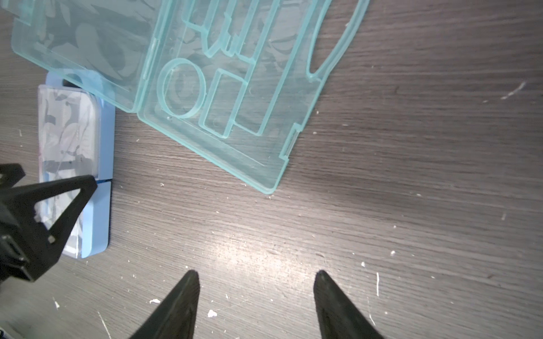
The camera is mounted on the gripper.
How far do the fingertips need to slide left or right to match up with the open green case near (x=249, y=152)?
About 1.3 centimetres to the left, I think.
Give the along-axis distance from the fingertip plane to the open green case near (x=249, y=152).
Around 9.2 centimetres to go.
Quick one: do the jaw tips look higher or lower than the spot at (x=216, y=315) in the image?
The jaw tips are higher in the image.
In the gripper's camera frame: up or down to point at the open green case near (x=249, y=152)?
Up.
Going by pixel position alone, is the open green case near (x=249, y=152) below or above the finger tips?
The open green case near (x=249, y=152) appears above the finger tips in the image.
